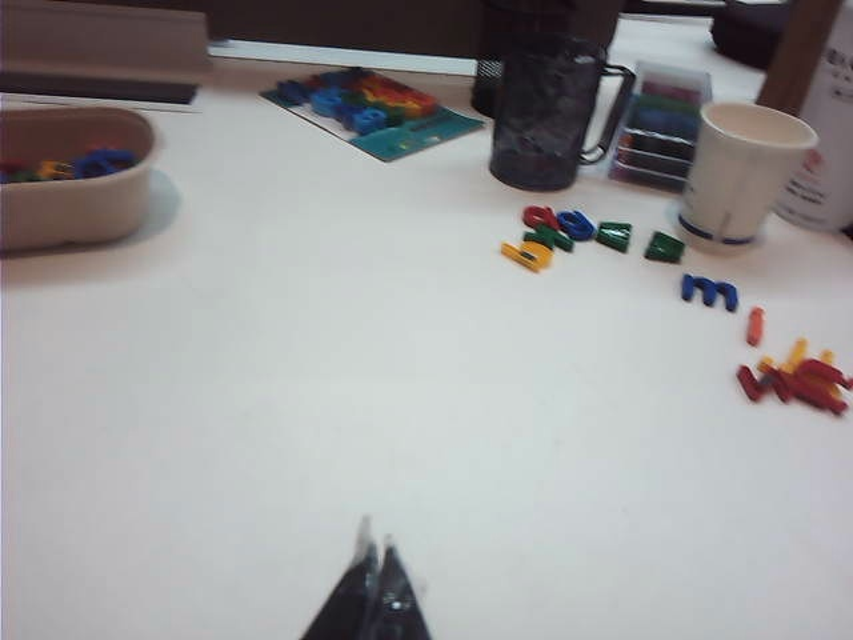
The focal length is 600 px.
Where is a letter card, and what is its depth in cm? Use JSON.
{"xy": [367, 107], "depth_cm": 54.4}
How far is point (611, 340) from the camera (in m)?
0.340
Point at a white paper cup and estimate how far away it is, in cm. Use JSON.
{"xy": [740, 171], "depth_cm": 38.1}
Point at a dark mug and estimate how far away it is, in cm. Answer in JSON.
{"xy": [548, 119], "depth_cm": 43.9}
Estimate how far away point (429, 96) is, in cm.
57.9
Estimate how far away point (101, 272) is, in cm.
34.4
